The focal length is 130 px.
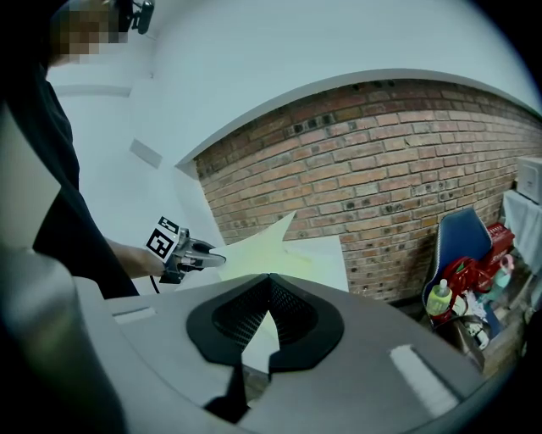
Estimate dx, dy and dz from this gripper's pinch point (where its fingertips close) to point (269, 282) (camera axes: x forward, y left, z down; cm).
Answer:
(-0.9, -0.6, 0.5)

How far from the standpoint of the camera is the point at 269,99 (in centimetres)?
38.9

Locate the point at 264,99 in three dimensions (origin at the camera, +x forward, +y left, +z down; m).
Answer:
(0.394, 0.024, -0.434)

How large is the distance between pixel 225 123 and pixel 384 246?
1.00m

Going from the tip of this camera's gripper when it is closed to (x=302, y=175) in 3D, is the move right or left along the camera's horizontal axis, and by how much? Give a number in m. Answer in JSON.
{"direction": "right", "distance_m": 0.160}

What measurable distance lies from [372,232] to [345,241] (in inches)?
5.88

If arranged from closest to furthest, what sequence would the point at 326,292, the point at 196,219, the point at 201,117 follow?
the point at 326,292 < the point at 201,117 < the point at 196,219

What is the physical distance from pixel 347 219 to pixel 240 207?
608 millimetres

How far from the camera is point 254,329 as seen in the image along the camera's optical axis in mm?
84

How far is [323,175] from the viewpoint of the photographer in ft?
1.84

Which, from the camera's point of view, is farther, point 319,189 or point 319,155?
point 319,189

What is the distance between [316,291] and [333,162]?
1.929 ft

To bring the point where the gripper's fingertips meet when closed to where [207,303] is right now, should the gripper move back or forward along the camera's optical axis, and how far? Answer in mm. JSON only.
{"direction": "back", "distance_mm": 47}

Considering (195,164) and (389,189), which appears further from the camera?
(195,164)

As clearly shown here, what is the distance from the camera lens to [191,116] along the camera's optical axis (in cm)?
51.6

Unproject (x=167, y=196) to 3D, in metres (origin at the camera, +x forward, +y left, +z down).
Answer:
(0.725, 0.705, -0.113)

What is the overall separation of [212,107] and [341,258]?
0.88 metres

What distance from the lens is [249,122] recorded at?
0.59 m

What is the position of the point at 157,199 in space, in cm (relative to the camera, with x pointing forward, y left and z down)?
(66.5, 73.0, -8.6)

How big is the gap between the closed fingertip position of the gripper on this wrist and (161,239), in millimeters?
246

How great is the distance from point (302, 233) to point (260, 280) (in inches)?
24.88

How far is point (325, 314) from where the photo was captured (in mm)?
51

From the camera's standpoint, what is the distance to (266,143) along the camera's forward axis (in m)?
0.60

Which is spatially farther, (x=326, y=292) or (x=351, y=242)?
(x=351, y=242)

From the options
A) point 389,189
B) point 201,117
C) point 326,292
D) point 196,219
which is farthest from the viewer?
point 196,219

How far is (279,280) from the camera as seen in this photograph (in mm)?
94

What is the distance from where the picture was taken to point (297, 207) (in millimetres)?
655
